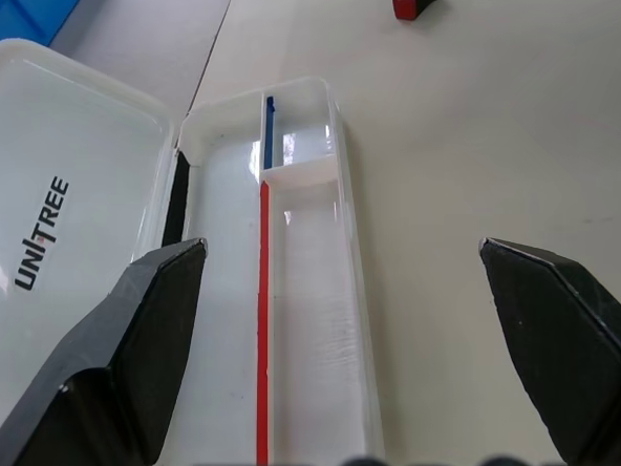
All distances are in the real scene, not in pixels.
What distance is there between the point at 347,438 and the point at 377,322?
4.2 centimetres

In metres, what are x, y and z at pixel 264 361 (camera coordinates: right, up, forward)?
(-0.018, -0.051, 0.163)

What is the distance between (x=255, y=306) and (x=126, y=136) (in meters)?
0.113

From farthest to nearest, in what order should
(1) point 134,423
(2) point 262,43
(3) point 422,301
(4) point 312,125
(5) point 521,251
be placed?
(2) point 262,43 > (4) point 312,125 > (3) point 422,301 > (5) point 521,251 > (1) point 134,423

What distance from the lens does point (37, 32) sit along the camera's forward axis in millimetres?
373

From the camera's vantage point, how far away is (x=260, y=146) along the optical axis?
24.1 centimetres

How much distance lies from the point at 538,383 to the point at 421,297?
0.081m

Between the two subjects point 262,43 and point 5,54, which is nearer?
point 5,54

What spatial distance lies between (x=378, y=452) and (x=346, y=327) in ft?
0.149

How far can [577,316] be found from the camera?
0.227ft

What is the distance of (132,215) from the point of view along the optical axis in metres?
0.199

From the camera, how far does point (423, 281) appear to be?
162mm

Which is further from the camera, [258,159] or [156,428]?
[258,159]

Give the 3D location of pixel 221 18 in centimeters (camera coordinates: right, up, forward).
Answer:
(-7.4, 18.0, 34.5)

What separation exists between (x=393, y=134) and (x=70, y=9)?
1.328 ft

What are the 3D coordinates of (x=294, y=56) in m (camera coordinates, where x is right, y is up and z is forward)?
(-0.011, 0.120, 0.282)

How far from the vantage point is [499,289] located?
0.095 m

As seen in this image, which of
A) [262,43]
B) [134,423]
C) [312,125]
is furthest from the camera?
[262,43]

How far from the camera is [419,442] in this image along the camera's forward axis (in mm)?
133

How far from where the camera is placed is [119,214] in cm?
19.5

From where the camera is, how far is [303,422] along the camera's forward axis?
0.489 ft

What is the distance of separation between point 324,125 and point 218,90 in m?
0.101

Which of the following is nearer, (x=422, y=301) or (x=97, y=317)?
(x=97, y=317)
